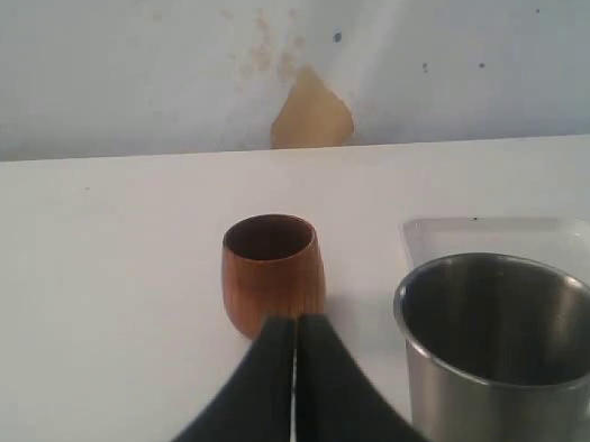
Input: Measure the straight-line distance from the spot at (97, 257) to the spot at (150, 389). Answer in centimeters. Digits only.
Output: 17.8
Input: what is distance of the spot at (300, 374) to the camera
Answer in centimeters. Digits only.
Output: 9.7
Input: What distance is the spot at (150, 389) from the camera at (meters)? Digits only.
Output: 0.380
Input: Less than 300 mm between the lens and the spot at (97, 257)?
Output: no
